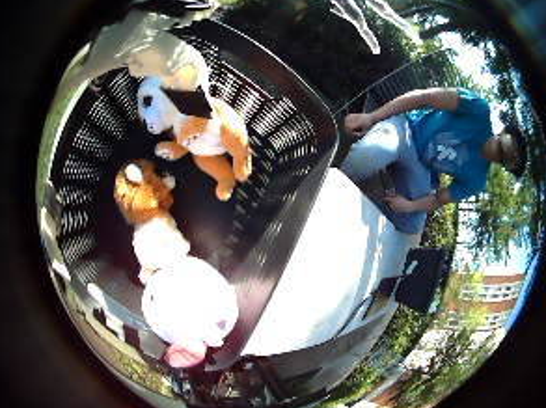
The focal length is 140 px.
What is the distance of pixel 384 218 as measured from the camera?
496 millimetres

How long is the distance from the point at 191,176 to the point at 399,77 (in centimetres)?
126.6

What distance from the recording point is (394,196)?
21.75 inches

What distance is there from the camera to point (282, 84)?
134 millimetres

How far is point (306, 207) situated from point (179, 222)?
193 mm

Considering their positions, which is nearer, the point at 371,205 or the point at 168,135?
the point at 168,135

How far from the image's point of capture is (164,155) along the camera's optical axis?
0.469 feet

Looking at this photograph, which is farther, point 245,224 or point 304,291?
point 304,291

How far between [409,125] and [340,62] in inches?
31.52

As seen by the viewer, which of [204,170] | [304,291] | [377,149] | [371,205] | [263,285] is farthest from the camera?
[371,205]

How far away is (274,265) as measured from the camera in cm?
13.0

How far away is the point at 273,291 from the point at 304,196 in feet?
0.319

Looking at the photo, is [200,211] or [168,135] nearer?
[168,135]

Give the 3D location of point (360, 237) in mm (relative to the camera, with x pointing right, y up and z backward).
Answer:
(285, -119, -408)

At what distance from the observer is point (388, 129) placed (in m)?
0.362

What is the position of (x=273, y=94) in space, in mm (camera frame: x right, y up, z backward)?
(-19, 703, -741)

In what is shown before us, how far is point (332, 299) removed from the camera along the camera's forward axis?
0.372m

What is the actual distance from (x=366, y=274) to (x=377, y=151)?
46.9 cm

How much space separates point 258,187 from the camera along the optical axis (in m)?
0.251

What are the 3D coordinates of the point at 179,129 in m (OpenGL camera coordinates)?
(-0.117, 0.086, -0.139)

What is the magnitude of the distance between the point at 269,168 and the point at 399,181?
78.1 centimetres

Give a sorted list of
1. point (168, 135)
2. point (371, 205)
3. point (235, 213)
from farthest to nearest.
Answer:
point (371, 205)
point (235, 213)
point (168, 135)

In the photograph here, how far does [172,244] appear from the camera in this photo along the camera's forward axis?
0.148 metres
